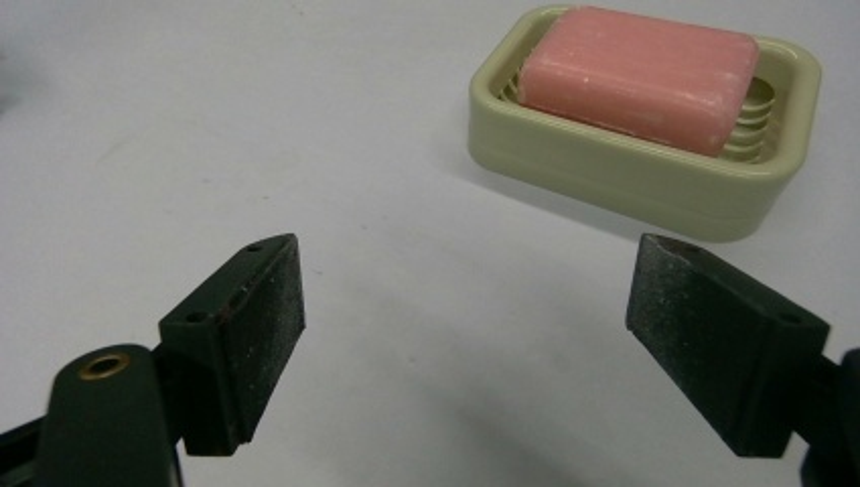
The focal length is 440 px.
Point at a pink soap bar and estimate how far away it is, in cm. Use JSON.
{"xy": [646, 76], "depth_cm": 15.4}
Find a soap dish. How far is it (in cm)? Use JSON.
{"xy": [706, 197], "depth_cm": 15.2}
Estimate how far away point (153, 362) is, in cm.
6.2
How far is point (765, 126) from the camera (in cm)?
16.7
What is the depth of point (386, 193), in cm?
19.7
